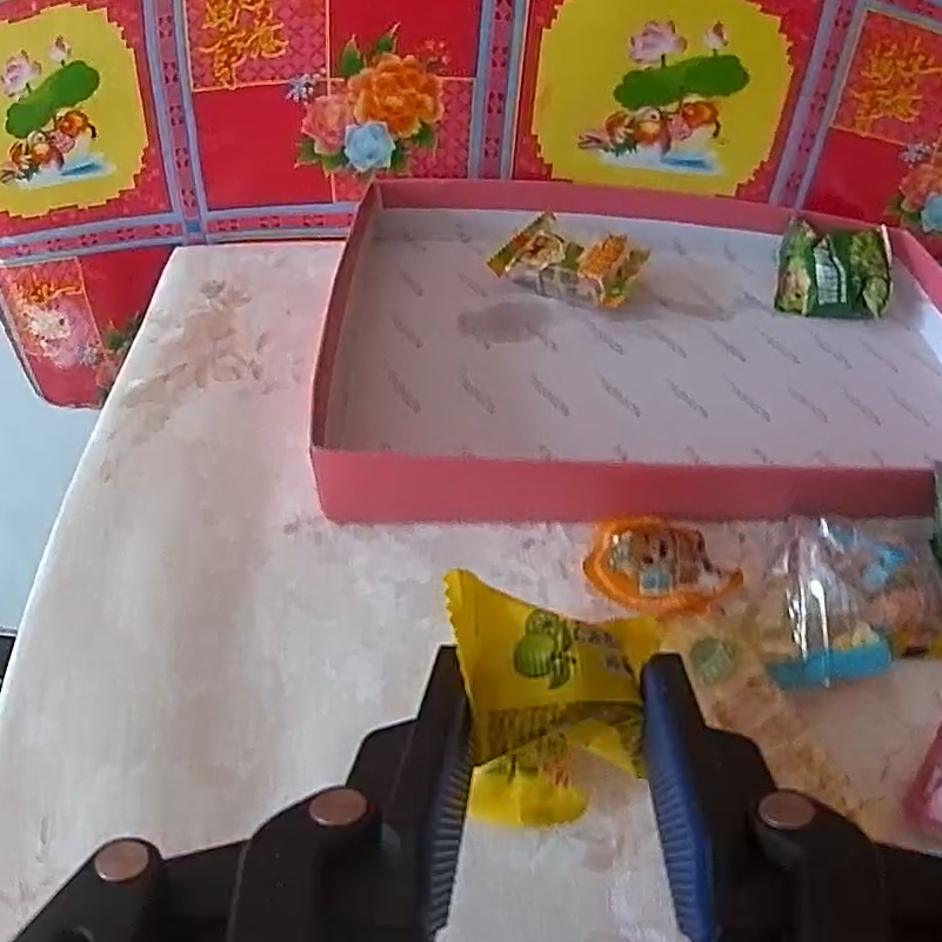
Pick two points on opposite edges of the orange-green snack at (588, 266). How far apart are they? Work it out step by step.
True span ≈ 6.0 cm
Endpoints: (501, 244), (637, 279)
Span in pixels = √((637 − 501)² + (279 − 244)²) = 140 px
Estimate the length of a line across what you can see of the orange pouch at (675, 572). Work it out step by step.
True span ≈ 4.3 cm
Endpoints: (589, 551), (734, 587)
Span in pixels = √((734 − 589)² + (587 − 551)²) = 149 px
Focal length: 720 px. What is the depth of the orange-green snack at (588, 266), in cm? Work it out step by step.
Distance from the camera = focal length × true span ÷ span in pixels = 720 × 6.0 ÷ 140 = 30.9 cm
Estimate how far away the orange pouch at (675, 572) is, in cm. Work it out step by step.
Distance from the camera = focal length × true span ÷ span in pixels = 720 × 4.3 ÷ 149 = 20.8 cm
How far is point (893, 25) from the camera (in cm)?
25.2
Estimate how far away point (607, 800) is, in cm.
17.1
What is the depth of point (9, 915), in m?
0.12
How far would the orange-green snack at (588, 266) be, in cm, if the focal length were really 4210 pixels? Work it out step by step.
Distance from the camera = focal length × true span ÷ span in pixels = 4210 × 6.0 ÷ 140 = 180.4 cm
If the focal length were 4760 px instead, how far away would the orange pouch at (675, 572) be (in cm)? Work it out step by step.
Distance from the camera = focal length × true span ÷ span in pixels = 4760 × 4.3 ÷ 149 = 137.4 cm
